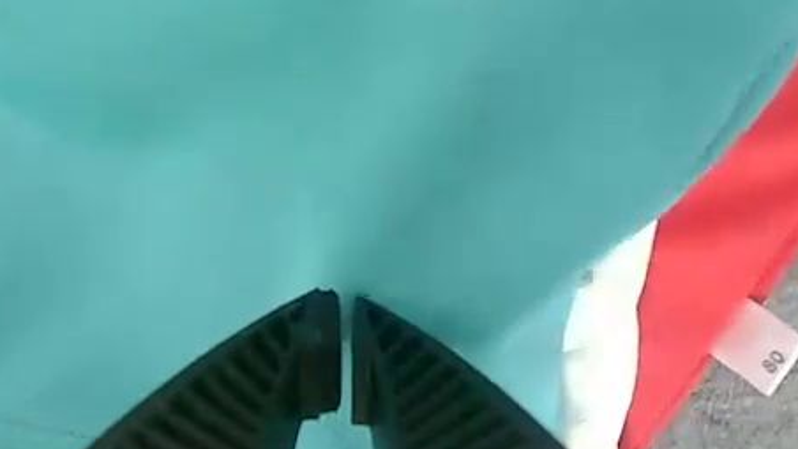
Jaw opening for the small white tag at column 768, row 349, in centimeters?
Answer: 1.7 cm
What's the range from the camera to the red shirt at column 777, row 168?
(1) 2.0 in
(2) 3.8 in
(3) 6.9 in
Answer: 3
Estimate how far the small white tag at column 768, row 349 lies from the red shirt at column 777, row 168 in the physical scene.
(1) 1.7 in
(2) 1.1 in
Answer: 1
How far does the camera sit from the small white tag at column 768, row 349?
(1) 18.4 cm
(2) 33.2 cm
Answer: 1
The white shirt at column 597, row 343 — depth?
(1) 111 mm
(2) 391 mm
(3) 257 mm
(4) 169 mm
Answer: 4
